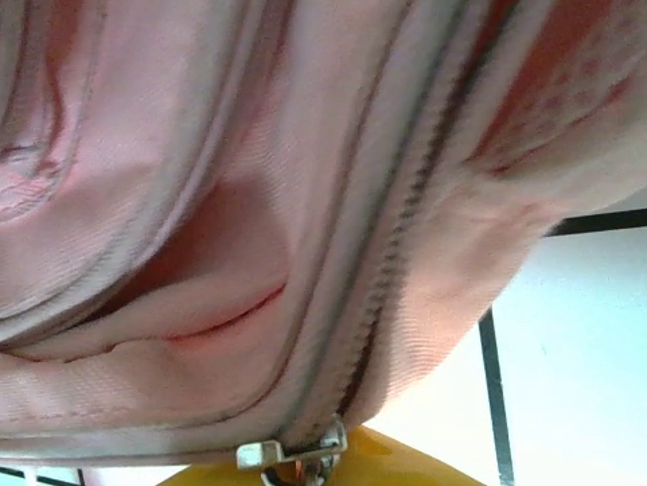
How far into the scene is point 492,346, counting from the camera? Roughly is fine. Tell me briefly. Looks like 14 cm.
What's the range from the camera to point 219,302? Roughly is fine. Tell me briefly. About 9 cm.
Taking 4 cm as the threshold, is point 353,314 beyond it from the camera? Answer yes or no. Yes
